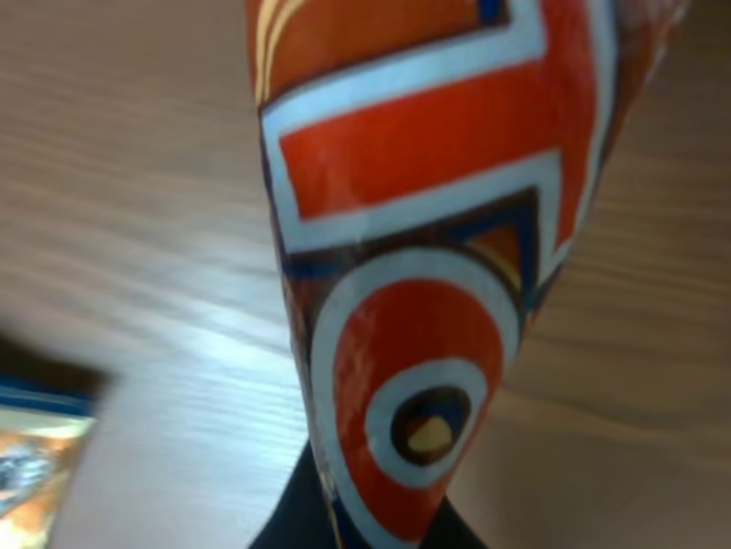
**Order point <200, 227> and point <232, 491> by distance to the camera: which is closest? Return JSON.**
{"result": "point <200, 227>"}

**In this image, is point <596, 493> over 10 centimetres away from the camera? Return JSON.**
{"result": true}

**From the viewpoint of this shot, is point <614, 507> under 20 centimetres away? Return JSON.**
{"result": false}

**What distance separates point <584, 345> from the camera in cm? Return JSON.**
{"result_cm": 22.6}

**So how far away from us is point <118, 520> in this picture in cm? Return JSON.**
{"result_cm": 27.2}

**Is point <232, 57> in excess of 30 centimetres from the lens? Return JSON.**
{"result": false}

**I'm wondering how far point <614, 507> is from point <118, 520>. Give it in cm. Return JSON.**
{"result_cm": 26.8}

